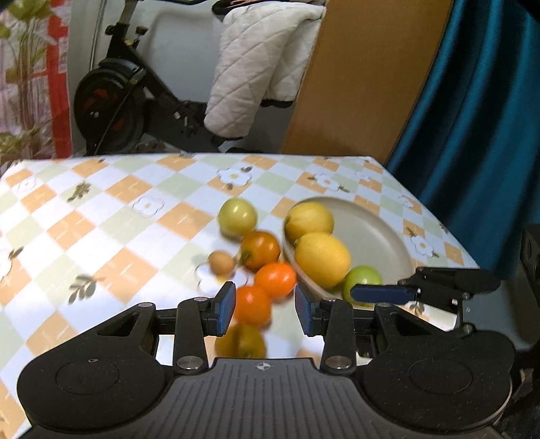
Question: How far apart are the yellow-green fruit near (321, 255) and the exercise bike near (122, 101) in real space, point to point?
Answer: about 108.4 cm

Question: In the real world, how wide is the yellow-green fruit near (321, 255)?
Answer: about 6.2 cm

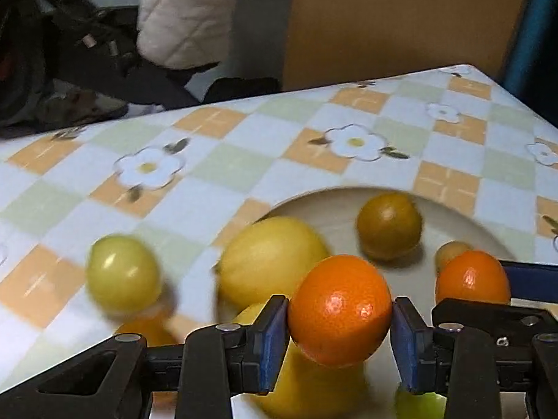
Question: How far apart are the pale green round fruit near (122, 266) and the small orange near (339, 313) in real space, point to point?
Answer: about 13.9 cm

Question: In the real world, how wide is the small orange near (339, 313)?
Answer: about 3.3 cm

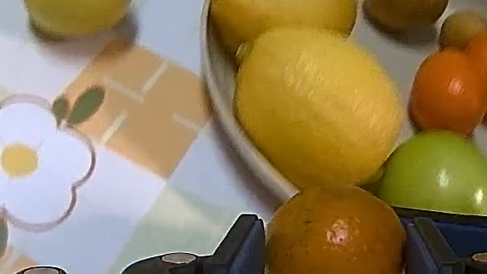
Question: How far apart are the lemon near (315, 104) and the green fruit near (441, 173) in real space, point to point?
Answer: about 5.3 cm

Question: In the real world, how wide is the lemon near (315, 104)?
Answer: about 6.3 cm

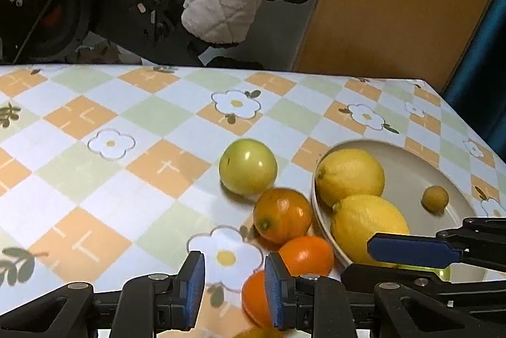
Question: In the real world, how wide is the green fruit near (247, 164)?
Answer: about 4.6 cm

